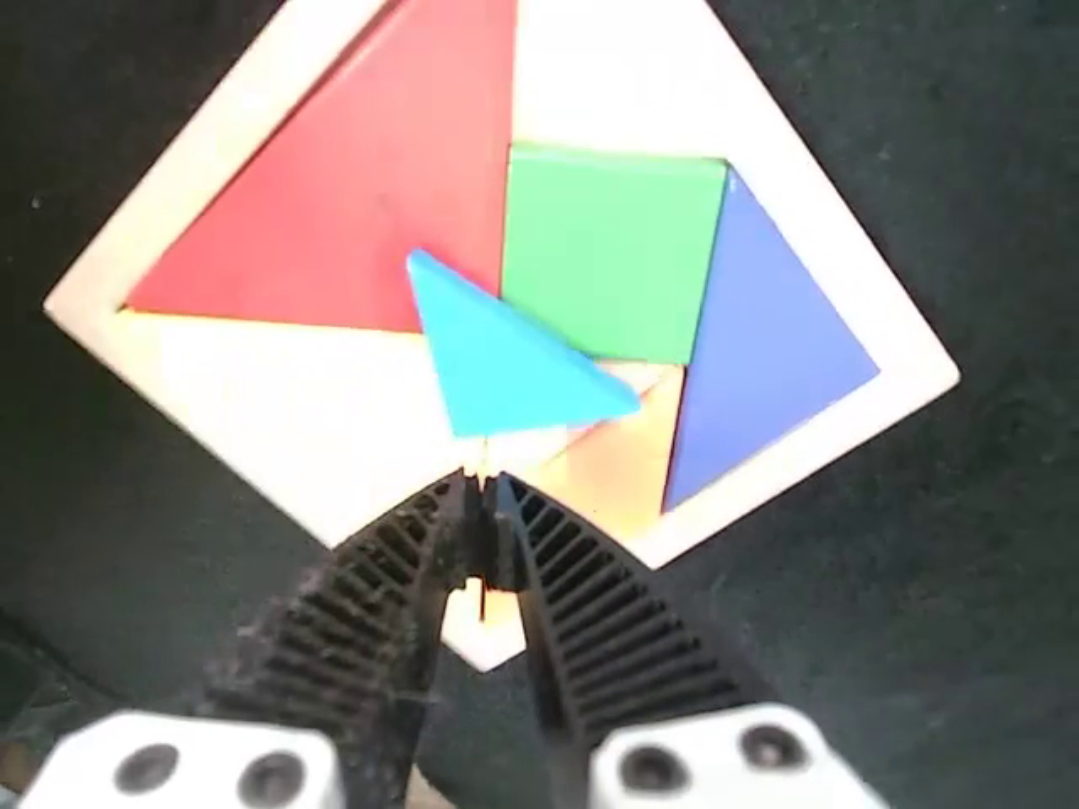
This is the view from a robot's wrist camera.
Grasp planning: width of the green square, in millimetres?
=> The green square measures 36 mm across.
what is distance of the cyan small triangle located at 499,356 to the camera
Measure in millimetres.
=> From the viewpoint of this photo, the cyan small triangle located at 499,356 is 135 mm away.
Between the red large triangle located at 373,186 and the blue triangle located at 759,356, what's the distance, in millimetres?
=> A straight line from the red large triangle located at 373,186 to the blue triangle located at 759,356 would be 76 mm long.
